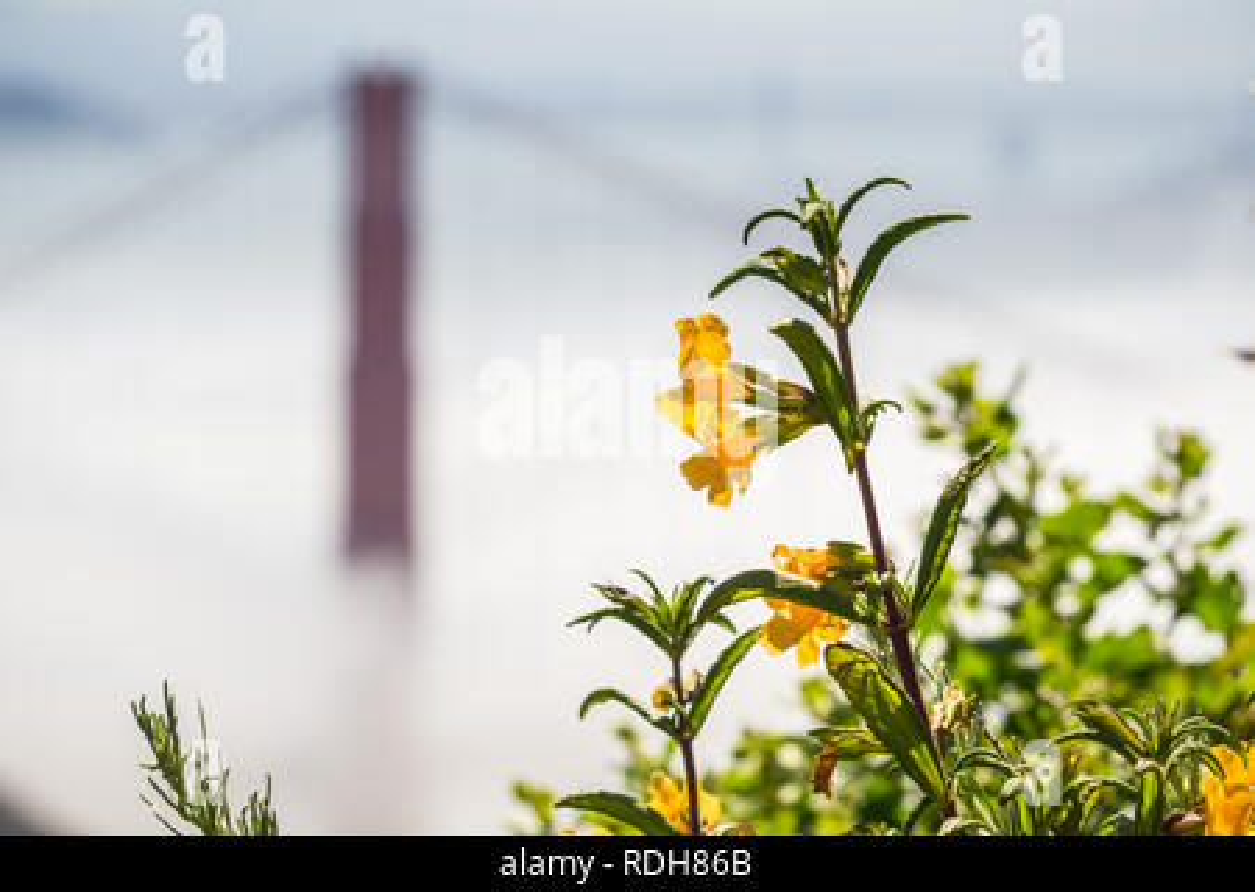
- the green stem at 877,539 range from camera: 394 millimetres
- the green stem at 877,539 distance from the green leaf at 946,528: 20 millimetres
